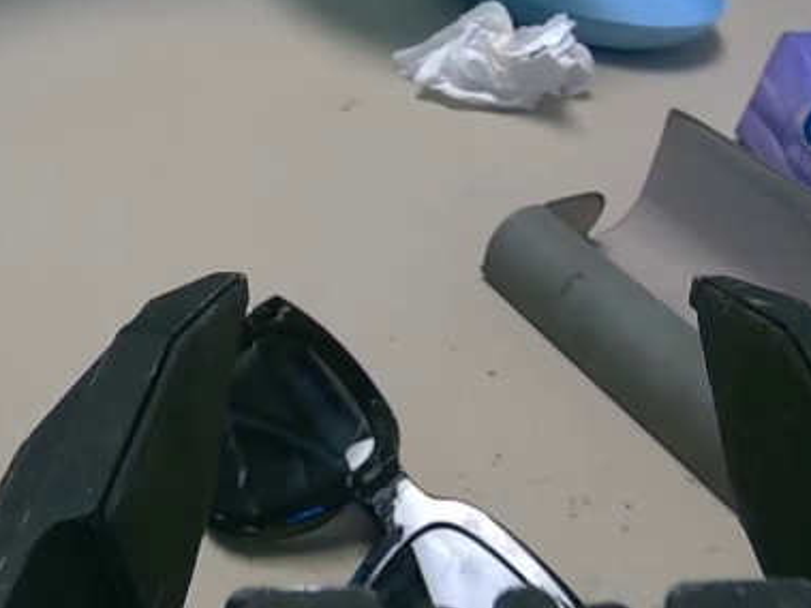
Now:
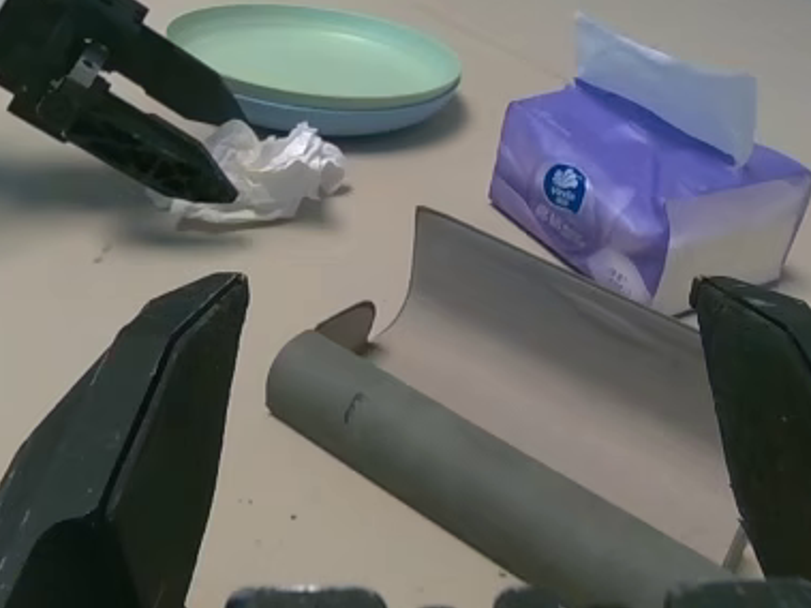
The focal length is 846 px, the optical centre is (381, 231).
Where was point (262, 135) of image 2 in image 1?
[516, 23]
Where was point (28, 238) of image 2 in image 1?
[282, 79]
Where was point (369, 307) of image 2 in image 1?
[598, 199]
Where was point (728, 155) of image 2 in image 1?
out of view
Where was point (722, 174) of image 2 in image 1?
out of view
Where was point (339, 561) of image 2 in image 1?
[529, 422]
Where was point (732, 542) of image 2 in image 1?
out of view
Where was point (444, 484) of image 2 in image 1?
[648, 378]
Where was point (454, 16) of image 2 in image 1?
out of view
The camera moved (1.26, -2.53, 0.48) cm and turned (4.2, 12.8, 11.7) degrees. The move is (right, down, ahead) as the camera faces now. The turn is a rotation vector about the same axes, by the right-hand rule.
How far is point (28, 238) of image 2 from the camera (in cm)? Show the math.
In image 1: (282, 79)
Lens distortion: small
With the camera's turn undone = (282, 79) rotated by (-4.2, -12.8, -11.7) degrees = (61, 179)
Shift in y = 179 − 238 = -59 px
Pixels from centre = 179 − 231 = -52 px
Depth = (focal length × move down − pixels from centre × move ahead) ÷ shift = (846 × (-2.53) − (-52) × 0.48) ÷ (-59) = (-2140.38 − (-24.96)) ÷ (-59) = -2115.42 ÷ (-59) = 35.9 cm
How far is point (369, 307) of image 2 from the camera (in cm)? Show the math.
In image 1: (598, 199)
Lens distortion: small
With the camera's turn undone = (598, 199) rotated by (-4.2, -12.8, -11.7) degrees = (401, 238)
Shift in y = 238 − 307 = -69 px
Pixels from centre = 238 − 231 = 7 px
Depth = (focal length × move down − pixels from centre × move ahead) ÷ shift = (846 × (-2.53) − 7 × 0.48) ÷ (-69) = (-2140.38 − 3.36) ÷ (-69) = -2143.74 ÷ (-69) = 31.1 cm
